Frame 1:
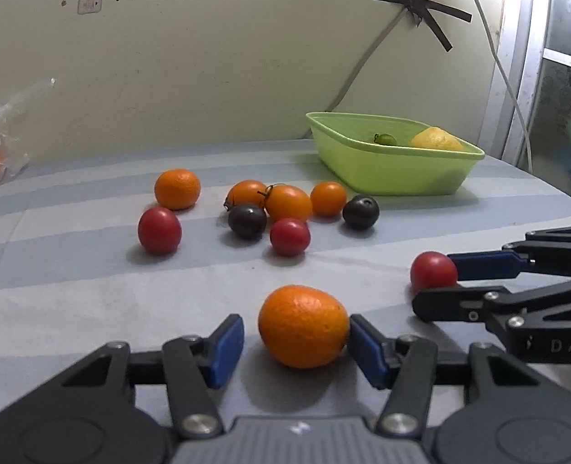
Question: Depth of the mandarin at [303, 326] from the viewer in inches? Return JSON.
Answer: {"estimate_in": 5.0}

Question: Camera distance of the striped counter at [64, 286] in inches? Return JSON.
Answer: {"estimate_in": 7.3}

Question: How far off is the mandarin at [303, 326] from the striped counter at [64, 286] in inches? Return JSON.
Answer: {"estimate_in": 6.4}

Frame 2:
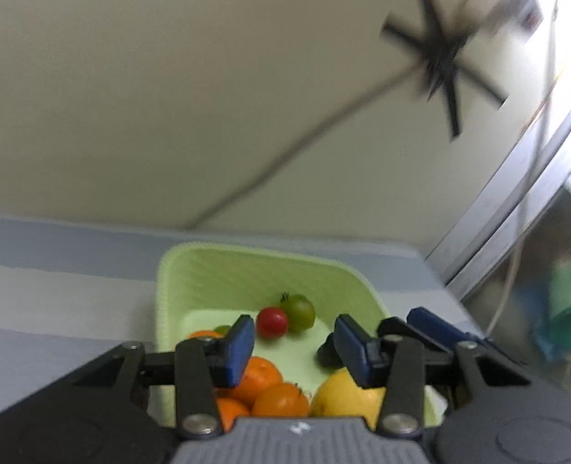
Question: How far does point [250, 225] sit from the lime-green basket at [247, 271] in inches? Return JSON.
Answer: {"estimate_in": 4.6}

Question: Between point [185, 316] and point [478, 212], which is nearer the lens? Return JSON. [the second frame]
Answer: {"estimate": "point [185, 316]"}

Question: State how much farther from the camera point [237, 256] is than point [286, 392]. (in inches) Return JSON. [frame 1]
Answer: {"estimate_in": 3.5}

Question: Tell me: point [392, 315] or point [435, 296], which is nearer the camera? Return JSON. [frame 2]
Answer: {"estimate": "point [392, 315]"}

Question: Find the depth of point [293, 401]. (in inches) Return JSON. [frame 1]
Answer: {"estimate_in": 5.3}

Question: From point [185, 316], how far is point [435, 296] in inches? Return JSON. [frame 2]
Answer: {"estimate_in": 13.3}

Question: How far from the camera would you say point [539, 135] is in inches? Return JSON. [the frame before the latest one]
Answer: {"estimate_in": 22.3}

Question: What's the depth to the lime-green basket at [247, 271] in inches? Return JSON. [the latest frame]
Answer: {"estimate_in": 10.3}

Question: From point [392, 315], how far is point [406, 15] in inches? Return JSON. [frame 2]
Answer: {"estimate_in": 12.4}

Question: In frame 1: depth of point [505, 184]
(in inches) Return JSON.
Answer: {"estimate_in": 16.1}

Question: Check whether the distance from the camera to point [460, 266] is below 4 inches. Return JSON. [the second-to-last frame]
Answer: {"estimate": false}

